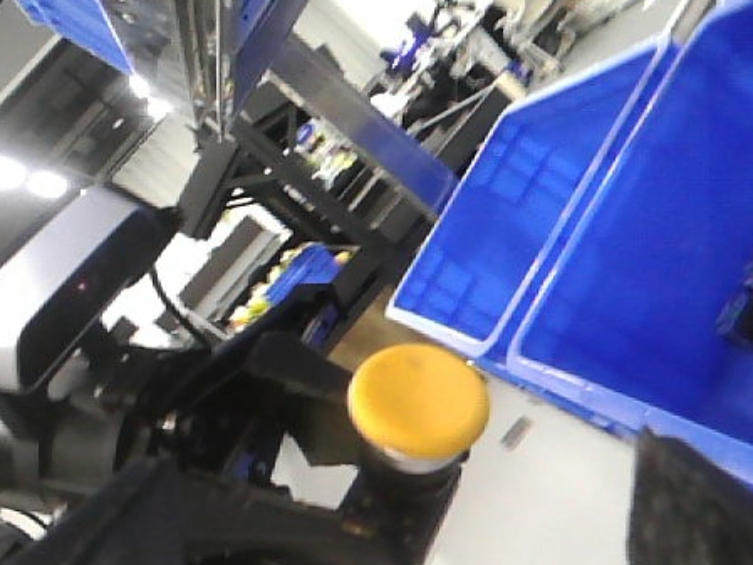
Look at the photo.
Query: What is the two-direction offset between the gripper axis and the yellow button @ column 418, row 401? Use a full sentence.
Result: The in-plane displacement from the gripper axis to the yellow button @ column 418, row 401 amounts to 6 mm to the right and 38 mm down.
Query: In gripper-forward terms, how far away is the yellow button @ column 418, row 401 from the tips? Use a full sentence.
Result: The forward offset of the yellow button @ column 418, row 401 from the gripper's fingertips along the gripper's pointing direction is 99 mm.
